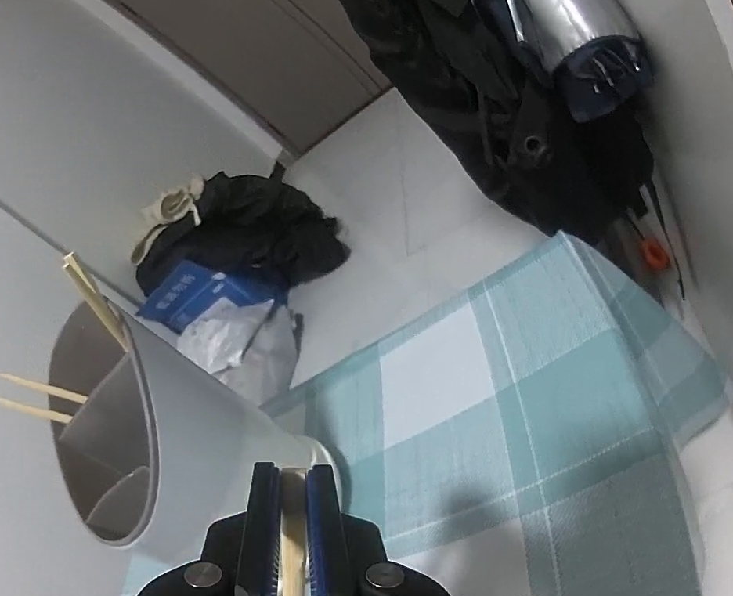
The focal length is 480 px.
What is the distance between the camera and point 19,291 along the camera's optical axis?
1039 millimetres

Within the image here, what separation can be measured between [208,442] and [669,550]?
7.85 inches

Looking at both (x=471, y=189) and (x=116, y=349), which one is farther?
(x=471, y=189)

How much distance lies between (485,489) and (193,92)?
98.40 inches

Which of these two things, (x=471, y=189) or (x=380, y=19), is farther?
(x=471, y=189)

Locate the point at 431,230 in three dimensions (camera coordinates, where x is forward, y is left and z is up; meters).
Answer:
(1.205, -0.166, 0.170)

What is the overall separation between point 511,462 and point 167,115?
7.167 feet

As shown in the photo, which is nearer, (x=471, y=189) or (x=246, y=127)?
(x=471, y=189)

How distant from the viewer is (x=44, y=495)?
85.7 cm

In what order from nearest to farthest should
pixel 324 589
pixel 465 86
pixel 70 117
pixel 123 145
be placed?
pixel 324 589, pixel 465 86, pixel 70 117, pixel 123 145

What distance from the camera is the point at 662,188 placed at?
1.386 feet

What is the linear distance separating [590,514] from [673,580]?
0.154 feet

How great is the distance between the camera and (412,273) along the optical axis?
1.14m

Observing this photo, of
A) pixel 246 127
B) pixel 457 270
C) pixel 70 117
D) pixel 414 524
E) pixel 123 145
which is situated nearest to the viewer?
pixel 414 524

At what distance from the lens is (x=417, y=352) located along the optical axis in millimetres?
300

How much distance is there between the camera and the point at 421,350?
299 millimetres

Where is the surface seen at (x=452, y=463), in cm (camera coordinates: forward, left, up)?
(22.7, -4.4, -8.0)

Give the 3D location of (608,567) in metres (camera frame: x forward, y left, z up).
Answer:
(0.143, -0.094, -0.094)

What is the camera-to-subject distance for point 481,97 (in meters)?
0.34

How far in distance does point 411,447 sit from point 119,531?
0.16 meters

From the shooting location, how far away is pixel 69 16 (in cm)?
171.4

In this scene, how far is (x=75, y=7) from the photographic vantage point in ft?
5.81

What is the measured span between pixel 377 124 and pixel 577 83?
6.101 ft
